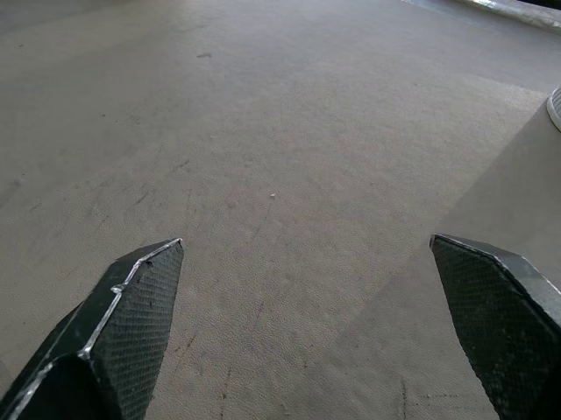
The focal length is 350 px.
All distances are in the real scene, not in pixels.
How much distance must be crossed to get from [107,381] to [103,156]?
125 millimetres

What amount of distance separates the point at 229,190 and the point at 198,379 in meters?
0.076

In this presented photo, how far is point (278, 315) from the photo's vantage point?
11.4cm

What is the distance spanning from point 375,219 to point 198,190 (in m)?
0.075

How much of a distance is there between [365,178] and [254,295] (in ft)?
0.244

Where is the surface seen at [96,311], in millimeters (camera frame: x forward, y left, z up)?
(64, 33, -19)

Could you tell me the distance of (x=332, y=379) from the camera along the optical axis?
0.102 meters

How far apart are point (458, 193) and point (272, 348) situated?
10.3 cm

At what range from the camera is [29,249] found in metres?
0.128

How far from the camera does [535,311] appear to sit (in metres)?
0.063

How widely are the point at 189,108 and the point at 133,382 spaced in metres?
0.146

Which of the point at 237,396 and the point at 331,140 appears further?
the point at 331,140

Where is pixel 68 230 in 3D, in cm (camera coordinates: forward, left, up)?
(13.4, 8.1, -0.8)

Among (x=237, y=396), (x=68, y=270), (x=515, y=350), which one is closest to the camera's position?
(x=515, y=350)

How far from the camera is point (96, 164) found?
0.515ft

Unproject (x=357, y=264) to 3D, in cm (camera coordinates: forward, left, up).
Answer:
(12.6, -3.0, -2.0)

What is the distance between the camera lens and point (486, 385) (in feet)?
0.245

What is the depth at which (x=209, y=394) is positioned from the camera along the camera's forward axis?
0.098 m

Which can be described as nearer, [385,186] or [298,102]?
[385,186]

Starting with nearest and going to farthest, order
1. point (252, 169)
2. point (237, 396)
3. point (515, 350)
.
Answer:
point (515, 350) → point (237, 396) → point (252, 169)

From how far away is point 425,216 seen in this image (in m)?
0.141

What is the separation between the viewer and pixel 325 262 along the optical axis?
5.01 inches
